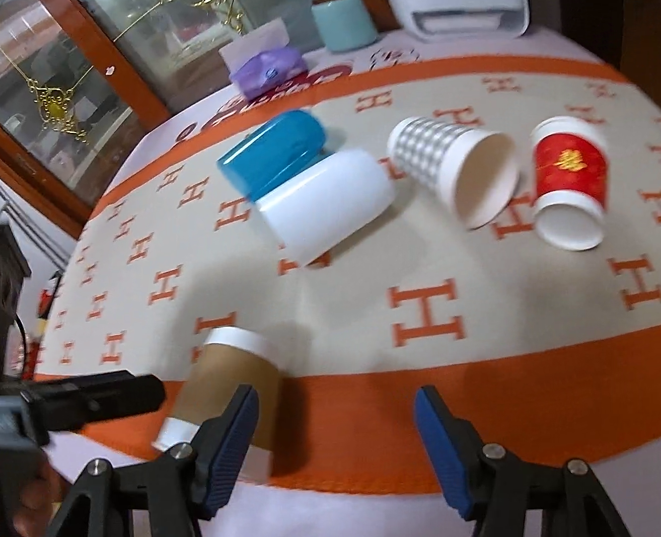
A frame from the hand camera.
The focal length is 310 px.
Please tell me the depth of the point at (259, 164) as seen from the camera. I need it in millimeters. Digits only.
275
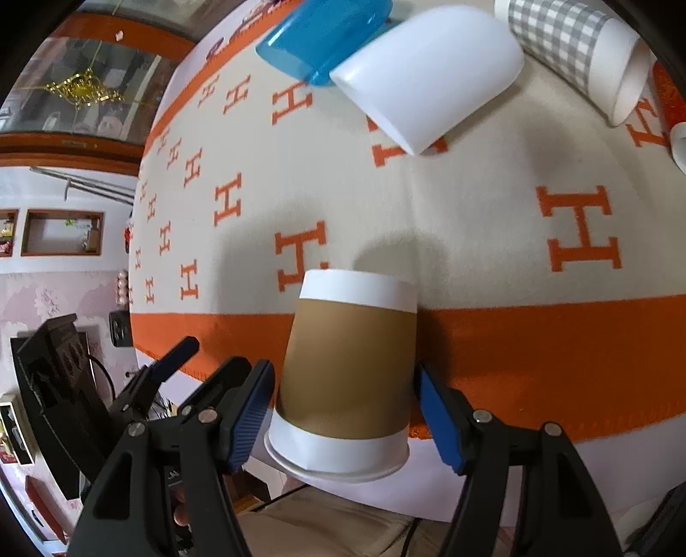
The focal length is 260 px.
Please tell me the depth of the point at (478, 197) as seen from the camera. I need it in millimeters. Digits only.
114
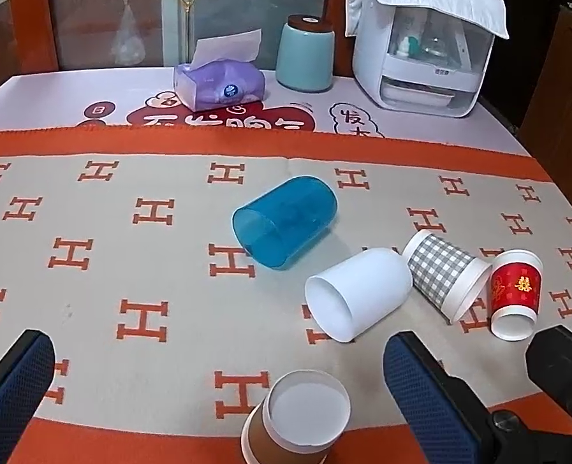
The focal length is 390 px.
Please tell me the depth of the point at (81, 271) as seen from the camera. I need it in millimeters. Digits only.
358
